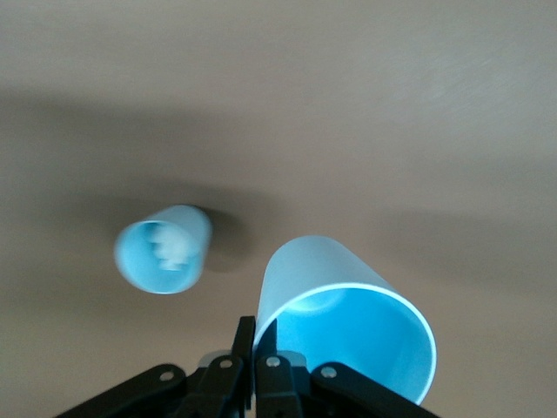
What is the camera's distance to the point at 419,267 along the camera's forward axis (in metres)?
0.39

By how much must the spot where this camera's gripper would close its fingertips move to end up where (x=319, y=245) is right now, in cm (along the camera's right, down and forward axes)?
(3.2, -4.1, 2.0)

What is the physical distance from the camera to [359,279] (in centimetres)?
12.9

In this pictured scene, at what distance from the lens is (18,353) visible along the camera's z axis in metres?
0.46

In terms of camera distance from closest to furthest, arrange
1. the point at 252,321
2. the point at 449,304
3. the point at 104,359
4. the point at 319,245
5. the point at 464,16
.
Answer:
the point at 252,321
the point at 319,245
the point at 464,16
the point at 449,304
the point at 104,359

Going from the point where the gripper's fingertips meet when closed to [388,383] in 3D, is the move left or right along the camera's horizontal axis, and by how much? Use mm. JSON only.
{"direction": "right", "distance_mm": 58}

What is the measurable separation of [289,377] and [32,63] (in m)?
0.40

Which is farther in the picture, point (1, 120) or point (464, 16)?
point (1, 120)

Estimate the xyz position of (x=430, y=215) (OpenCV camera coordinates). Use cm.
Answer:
(16.3, 0.6, 36.6)

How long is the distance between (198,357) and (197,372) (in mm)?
361

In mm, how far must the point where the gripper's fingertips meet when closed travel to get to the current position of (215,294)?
262

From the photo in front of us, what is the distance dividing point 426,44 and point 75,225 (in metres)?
0.42

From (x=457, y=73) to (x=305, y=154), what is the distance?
0.537 feet

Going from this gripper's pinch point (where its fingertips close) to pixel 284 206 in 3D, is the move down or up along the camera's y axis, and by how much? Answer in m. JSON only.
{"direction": "up", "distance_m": 0.064}

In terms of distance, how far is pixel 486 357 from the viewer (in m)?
0.42

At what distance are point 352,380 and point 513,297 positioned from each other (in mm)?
384

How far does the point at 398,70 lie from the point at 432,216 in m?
0.16

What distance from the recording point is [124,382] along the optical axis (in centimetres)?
10.6

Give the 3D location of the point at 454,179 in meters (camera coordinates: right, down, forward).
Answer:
(0.183, -0.032, 0.352)

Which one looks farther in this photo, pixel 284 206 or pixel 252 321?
pixel 284 206

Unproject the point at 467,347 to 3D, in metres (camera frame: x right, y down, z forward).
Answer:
(0.234, 0.172, 0.417)

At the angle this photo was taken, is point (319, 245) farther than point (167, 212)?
No

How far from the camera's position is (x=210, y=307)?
0.42m

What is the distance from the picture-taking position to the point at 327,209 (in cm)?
37.1

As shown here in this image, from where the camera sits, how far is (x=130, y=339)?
0.44 metres

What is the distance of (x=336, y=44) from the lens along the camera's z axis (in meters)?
0.32

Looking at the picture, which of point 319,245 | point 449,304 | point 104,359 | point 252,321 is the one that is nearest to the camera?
point 252,321
